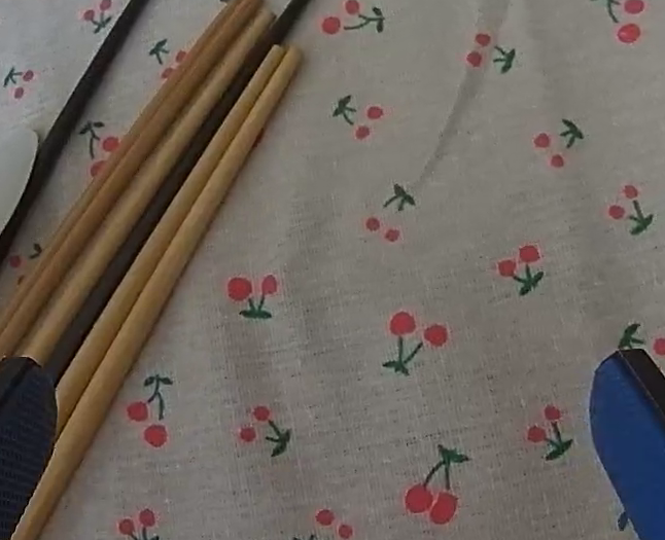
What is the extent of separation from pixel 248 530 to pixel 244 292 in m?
0.06

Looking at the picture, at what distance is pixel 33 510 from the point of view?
0.630 feet

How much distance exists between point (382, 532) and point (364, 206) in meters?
0.08

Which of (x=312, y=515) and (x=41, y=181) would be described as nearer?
(x=312, y=515)

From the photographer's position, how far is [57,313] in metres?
0.20

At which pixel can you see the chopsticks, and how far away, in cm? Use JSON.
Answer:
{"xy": [159, 193], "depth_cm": 20.4}

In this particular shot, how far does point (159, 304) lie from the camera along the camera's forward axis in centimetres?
19.7

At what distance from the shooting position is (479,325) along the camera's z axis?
0.589 feet

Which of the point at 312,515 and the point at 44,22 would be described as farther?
the point at 44,22

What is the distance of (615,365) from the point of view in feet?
0.35

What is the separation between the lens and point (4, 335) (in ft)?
0.67

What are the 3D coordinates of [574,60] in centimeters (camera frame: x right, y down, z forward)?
(6.4, -5.3, 18.6)

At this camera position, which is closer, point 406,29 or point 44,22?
point 406,29

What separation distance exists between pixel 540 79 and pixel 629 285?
0.191 feet

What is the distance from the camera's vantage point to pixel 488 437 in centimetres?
17.2

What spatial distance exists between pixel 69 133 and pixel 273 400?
0.333 ft

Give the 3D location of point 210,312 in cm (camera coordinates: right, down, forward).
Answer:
(-3.1, 1.1, 19.6)

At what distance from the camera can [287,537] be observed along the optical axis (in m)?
0.18
